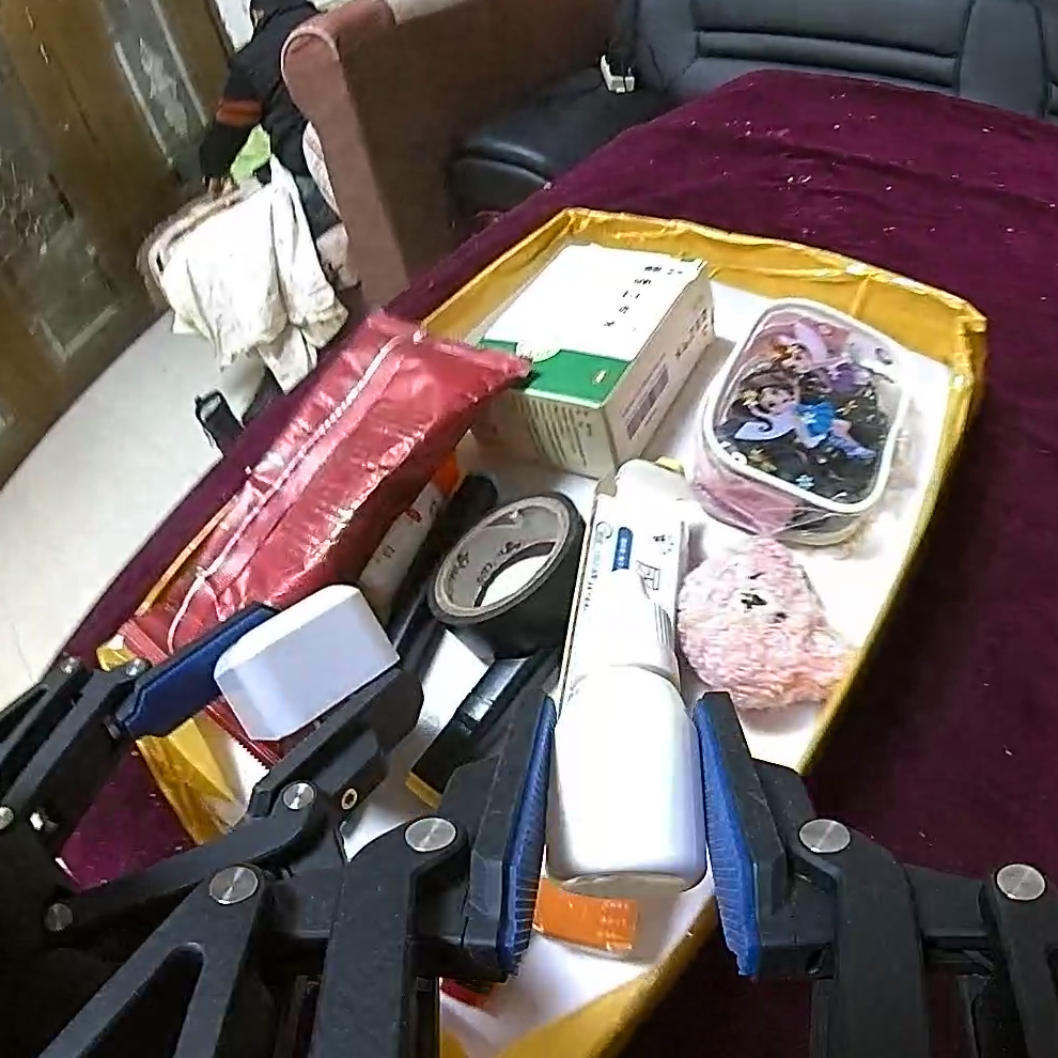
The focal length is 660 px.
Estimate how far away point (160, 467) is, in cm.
156.9
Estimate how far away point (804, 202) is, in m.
0.380
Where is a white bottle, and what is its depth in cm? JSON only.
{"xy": [624, 830], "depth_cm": 9.5}
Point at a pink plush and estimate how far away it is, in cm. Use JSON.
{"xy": [755, 628], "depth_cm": 17.7}
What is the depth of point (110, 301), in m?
2.090
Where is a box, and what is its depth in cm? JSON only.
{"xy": [612, 329], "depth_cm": 24.4}
